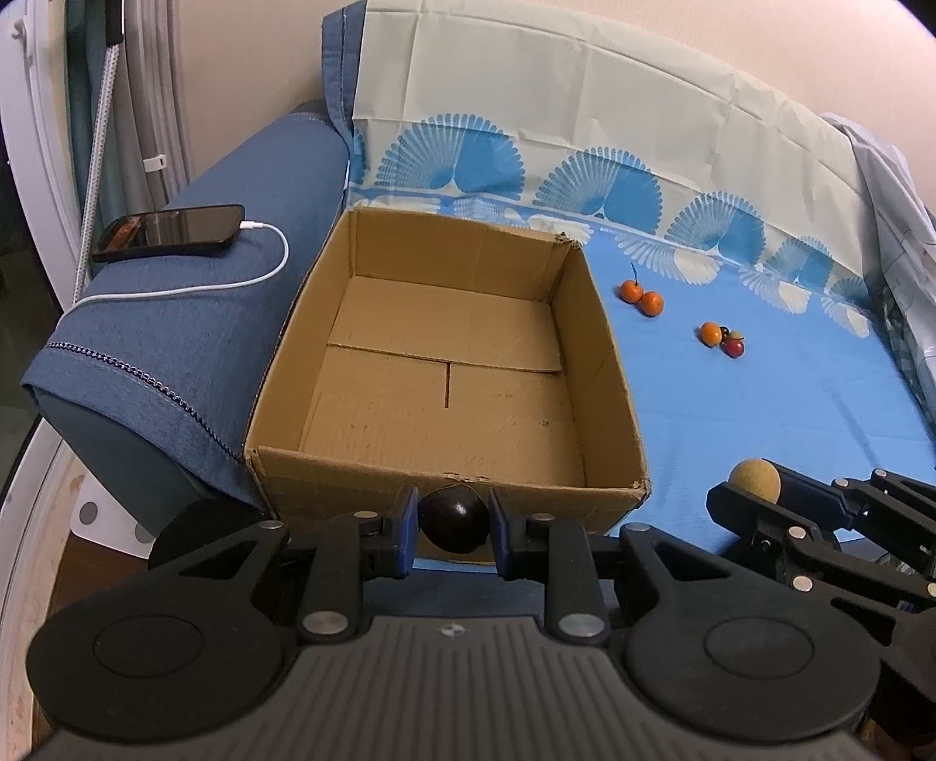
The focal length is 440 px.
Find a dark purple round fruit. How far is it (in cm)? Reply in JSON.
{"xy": [454, 521], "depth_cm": 13.0}
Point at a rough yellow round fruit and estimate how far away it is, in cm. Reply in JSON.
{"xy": [755, 482], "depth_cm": 14.5}
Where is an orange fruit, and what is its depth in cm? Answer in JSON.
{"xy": [709, 334], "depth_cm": 60.5}
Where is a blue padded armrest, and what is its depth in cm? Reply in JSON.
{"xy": [176, 328], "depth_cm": 28.8}
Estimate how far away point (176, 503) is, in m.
0.31
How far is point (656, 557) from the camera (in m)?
0.08
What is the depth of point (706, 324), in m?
0.61
